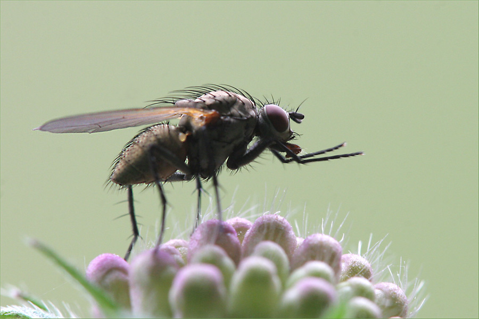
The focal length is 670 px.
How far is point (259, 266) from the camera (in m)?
0.015
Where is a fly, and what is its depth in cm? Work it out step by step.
Location: (193, 140)
Edges: (39, 129), (361, 153)
Size in the image = sqrt((361 - 39)^2 + (153 - 129)^2) = 323 px
Real size: about 1.0 cm
Depth = focal length * real size / size in the image = 670 * 1.0 / 323 = 2.1 cm
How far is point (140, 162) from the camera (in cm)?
2.0
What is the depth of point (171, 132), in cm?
2.1
